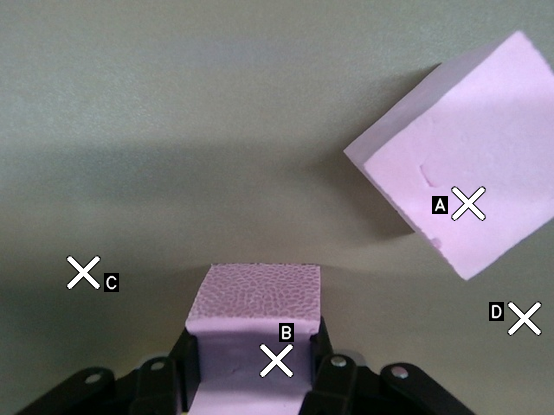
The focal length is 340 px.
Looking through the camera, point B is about 13.4 cm away.
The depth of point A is 11.4 cm.
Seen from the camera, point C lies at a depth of 19.6 cm.
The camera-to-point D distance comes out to 18.6 cm.
